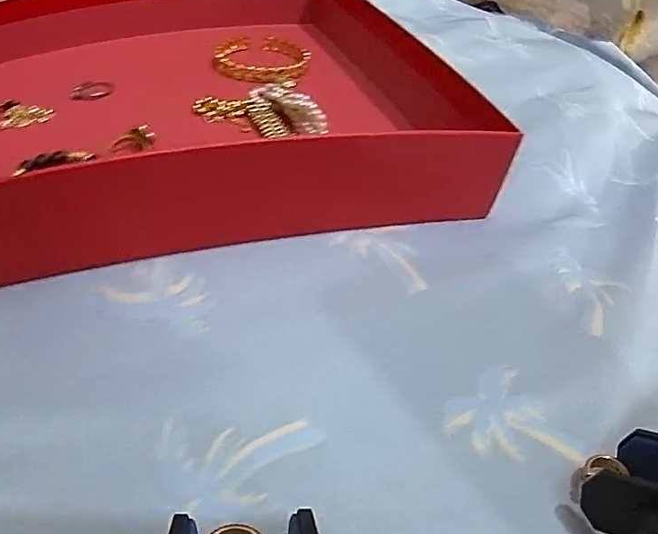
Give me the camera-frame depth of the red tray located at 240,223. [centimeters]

Approximately 20.9 centimetres.

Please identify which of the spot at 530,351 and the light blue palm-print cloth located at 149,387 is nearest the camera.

The light blue palm-print cloth located at 149,387 is nearer.

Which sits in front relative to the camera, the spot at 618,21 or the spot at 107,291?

Looks like the spot at 107,291.

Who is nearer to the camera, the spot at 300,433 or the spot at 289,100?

The spot at 300,433.

